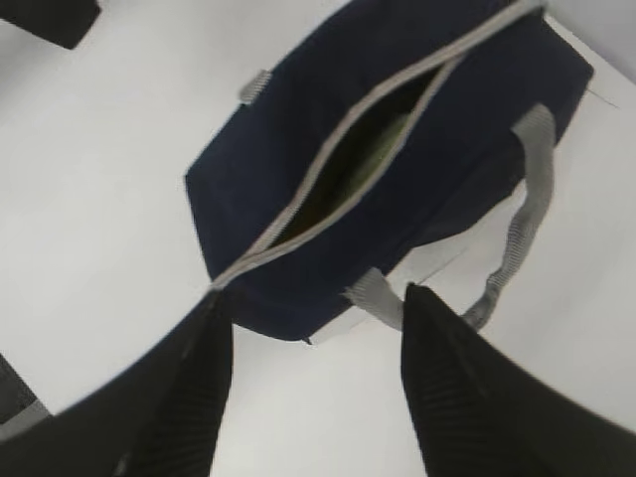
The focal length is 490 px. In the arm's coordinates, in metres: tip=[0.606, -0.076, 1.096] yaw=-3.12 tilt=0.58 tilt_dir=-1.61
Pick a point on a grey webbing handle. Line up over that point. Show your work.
Grey webbing handle: pixel (372, 293)
Where the gripper would land: (303, 309)
Error right in the image ≈ 0.033 m
Error up in the image ≈ 0.007 m
Image right, in the arm's axes = (cos(yaw), sin(yaw)) = (cos(-3.12), sin(-3.12)) = (-1.000, -0.022)
Image up, in the arm's axes = (-sin(yaw), cos(yaw)) = (0.022, -1.000)
Move = error right × image right + error up × image up = 0.033 × (-1.000, -0.022) + 0.007 × (0.022, -1.000) = (-0.033, -0.008) m
Goal = tip + move = (0.606, -0.076) + (-0.033, -0.008) = (0.573, -0.084) m
Length of the move = √((-0.033)² + (-0.008)²) = 0.034 m
Lined up before the move (within 0.02 m)? 0.034 ≥ 0.02, so no
